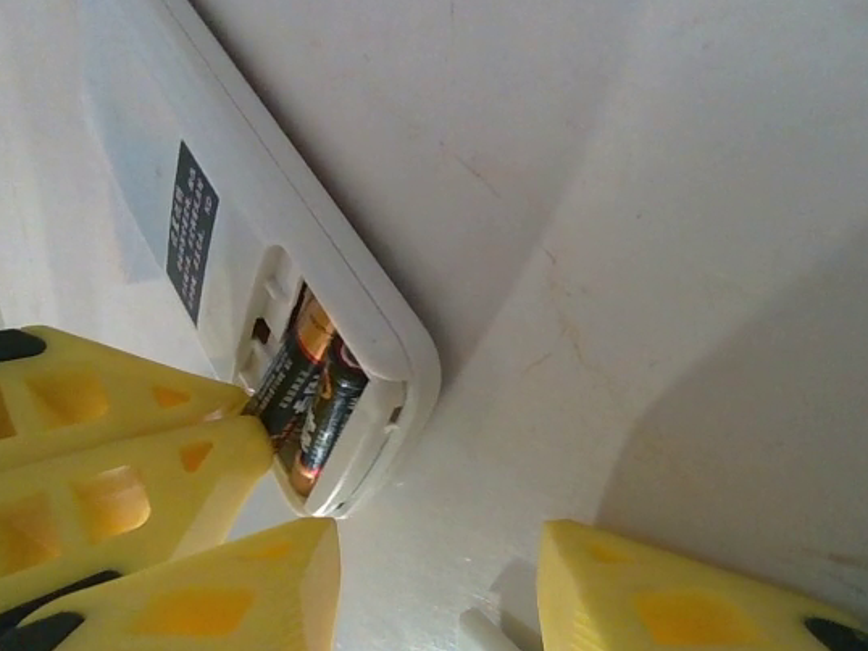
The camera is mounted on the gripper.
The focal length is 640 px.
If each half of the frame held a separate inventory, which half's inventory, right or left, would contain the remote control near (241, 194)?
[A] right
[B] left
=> [B] left
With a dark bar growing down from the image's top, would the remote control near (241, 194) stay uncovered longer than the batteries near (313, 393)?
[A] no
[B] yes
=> [A] no
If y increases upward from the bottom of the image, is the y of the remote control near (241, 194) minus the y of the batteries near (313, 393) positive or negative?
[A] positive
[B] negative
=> [A] positive
